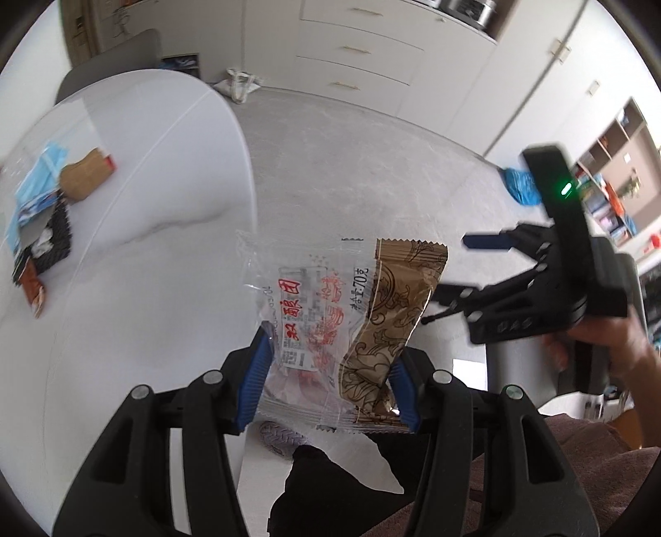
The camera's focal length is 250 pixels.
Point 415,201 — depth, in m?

1.243

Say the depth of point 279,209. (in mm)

1096

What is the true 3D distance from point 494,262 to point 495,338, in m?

1.346

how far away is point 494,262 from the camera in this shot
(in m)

1.189

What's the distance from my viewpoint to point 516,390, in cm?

6.2

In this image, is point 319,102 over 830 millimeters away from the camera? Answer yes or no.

yes

